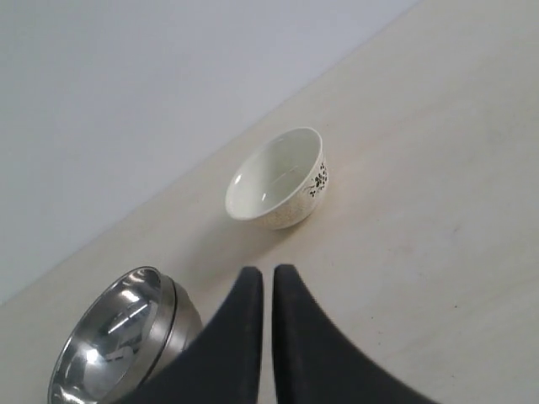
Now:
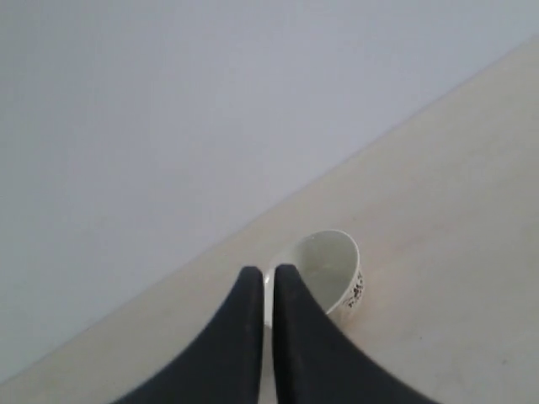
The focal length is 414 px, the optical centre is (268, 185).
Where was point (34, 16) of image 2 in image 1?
out of view
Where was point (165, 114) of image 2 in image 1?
[132, 23]
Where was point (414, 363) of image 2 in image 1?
[370, 239]
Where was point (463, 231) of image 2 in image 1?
[428, 120]
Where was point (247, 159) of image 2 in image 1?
[221, 74]
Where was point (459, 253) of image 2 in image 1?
[422, 140]
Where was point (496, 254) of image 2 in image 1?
[457, 135]
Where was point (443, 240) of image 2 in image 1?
[408, 130]
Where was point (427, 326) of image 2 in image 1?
[385, 207]
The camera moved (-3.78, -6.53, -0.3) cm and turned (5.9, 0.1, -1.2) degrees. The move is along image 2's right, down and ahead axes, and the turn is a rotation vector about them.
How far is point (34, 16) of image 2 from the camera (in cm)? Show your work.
In image 1: out of view, so can't triangulate
Estimated depth ≈ 54.6 cm
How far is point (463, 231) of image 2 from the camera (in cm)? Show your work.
In image 1: (428, 120)
Lens distortion: small
Corrected for the turn = (428, 120) rotated by (-5.9, -0.1, 1.2) degrees = (426, 166)
Disparity in y = 166 − 231 = -65 px
Pixels from centre = 166 − 185 = -19 px
Depth = (focal length × move down − pixels from centre × move ahead) ÷ disparity = (414 × (-6.53) − (-19) × (-0.3)) ÷ (-65) = (-2703.42 − 5.7) ÷ (-65) = -2709.12 ÷ (-65) = 41.7 cm
